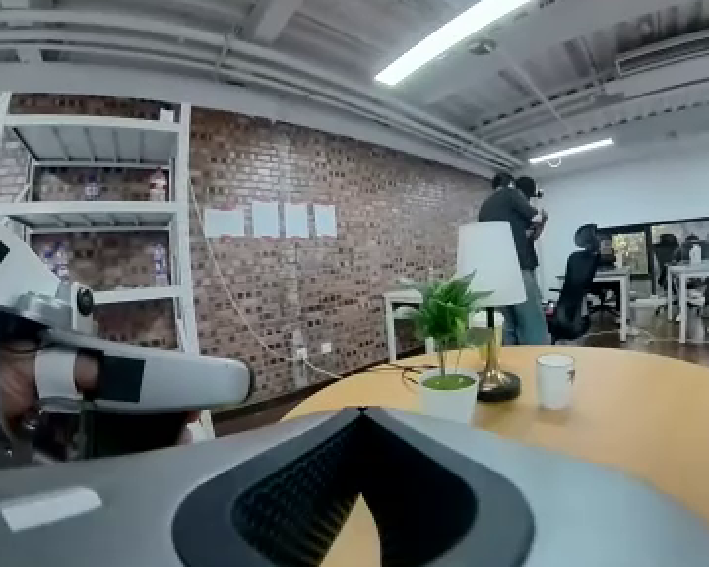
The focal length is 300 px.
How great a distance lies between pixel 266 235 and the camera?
2.30 meters

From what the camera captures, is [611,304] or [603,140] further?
[611,304]

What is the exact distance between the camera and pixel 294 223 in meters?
2.45

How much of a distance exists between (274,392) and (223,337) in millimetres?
623

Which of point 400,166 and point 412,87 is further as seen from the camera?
point 400,166

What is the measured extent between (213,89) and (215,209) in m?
0.99

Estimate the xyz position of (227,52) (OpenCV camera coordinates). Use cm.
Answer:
(-90.2, -158.5, 165.5)

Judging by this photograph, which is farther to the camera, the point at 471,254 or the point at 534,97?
the point at 534,97

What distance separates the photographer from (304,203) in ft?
8.17

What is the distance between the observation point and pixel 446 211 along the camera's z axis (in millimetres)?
3696

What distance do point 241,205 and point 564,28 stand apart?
2801 mm

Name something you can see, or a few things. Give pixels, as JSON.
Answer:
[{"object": "plant", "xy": [448, 343]}]

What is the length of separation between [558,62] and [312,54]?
95.48 inches

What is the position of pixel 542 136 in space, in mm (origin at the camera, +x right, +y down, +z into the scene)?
(3047, -2361, 4001)

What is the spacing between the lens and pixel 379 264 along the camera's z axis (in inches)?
117.96

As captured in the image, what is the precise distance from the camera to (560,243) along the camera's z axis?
424.6cm

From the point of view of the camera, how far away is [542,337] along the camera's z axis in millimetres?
1947

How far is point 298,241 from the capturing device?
2470mm
